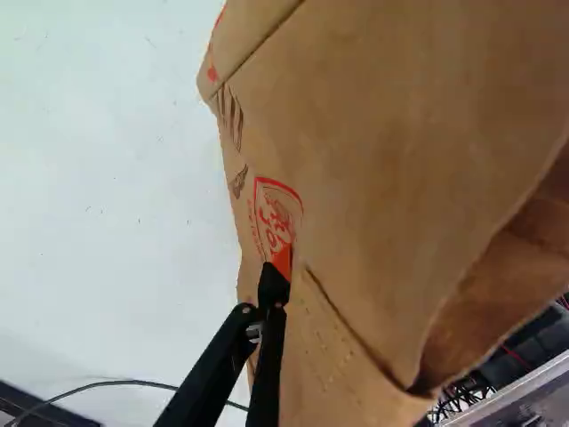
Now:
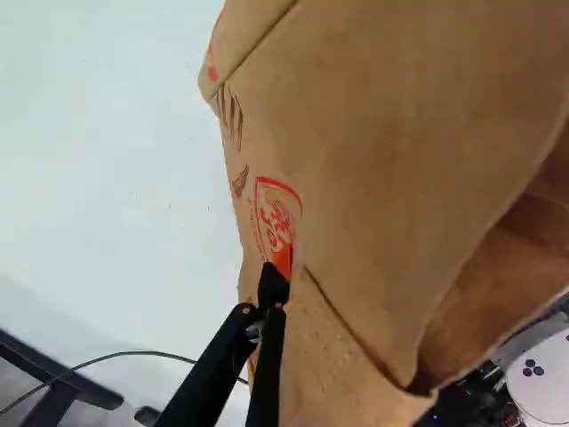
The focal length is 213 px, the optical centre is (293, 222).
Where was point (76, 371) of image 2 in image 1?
[53, 402]
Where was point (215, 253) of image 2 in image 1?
[199, 274]
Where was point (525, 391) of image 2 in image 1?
out of view
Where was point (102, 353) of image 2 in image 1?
[78, 384]
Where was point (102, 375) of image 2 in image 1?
[79, 406]
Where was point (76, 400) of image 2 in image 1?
out of view
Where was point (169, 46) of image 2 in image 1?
[126, 17]
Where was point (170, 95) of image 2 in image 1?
[130, 81]
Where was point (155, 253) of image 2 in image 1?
[125, 275]
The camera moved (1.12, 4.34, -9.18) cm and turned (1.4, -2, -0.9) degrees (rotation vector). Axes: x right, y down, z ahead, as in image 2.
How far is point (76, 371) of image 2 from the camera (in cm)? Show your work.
Same point in image 1: (53, 402)
Lens distortion: too large to triangulate
Depth by eye ≈ 76.9 cm
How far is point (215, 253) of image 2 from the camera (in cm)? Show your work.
Same point in image 1: (199, 274)
Lens distortion: small
With the camera's turn undone = (199, 274) rotated by (-1.4, 2, 0.9) degrees = (206, 277)
Shift in y = 277 - 253 = 24 px
Pixels from centre = 277 - 222 = 55 px
Depth = (focal length × move down - pixels from centre × move ahead) / shift = (213 × 4.34 - 55 × (-9.18)) / 24 = (924.42 - (-504.9)) / 24 = 1429.32 / 24 = 59.6 cm
